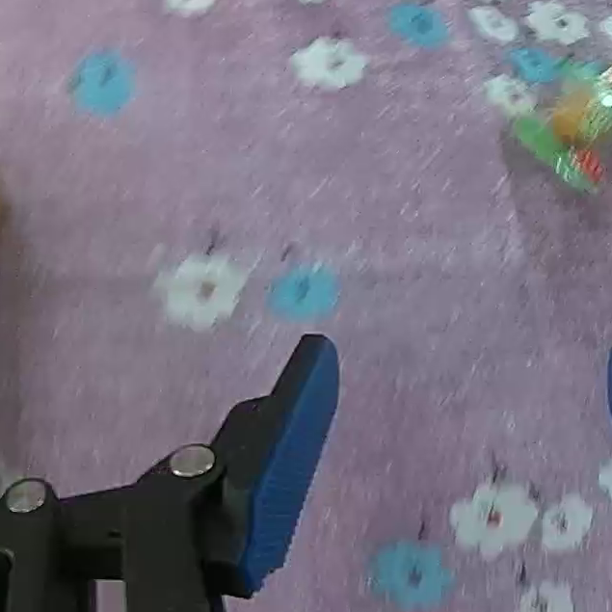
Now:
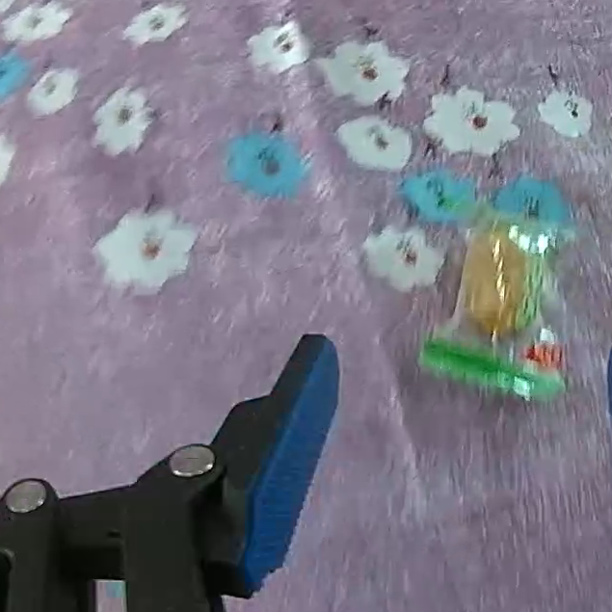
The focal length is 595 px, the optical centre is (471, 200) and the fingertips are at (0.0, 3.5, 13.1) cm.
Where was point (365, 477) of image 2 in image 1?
[478, 229]
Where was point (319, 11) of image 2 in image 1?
out of view
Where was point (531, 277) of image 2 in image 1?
[598, 110]
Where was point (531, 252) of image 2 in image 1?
[598, 99]
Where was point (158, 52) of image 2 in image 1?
out of view
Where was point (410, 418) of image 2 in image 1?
[514, 193]
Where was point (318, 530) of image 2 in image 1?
[442, 264]
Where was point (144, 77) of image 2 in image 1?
out of view
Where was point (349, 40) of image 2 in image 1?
out of view
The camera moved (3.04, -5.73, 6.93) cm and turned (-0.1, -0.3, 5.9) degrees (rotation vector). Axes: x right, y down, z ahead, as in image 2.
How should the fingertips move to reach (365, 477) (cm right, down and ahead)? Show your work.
Match in image 1: (478, 229)
Lens distortion: too large to triangulate
Depth by eye ≈ 12.9 cm
Right of the camera ≈ -2.5 cm
Down from the camera ≈ 6.6 cm
Offset = (right, down, depth) - fingertips = (-2.5, 6.6, 12.9) - (0.0, 3.5, 13.1) = (-2.5, 3.1, -0.2) cm
Between the fingers? no
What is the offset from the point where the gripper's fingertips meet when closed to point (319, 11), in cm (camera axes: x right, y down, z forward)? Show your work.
Match in image 1: out of view, so can't triangulate
Depth by eye ≈ 18.6 cm
Right of the camera ≈ -5.0 cm
Down from the camera ≈ -6.3 cm
Offset = (right, down, depth) - fingertips = (-5.0, -6.3, 18.6) - (0.0, 3.5, 13.1) = (-5.0, -9.8, 5.5) cm
Between the fingers? no
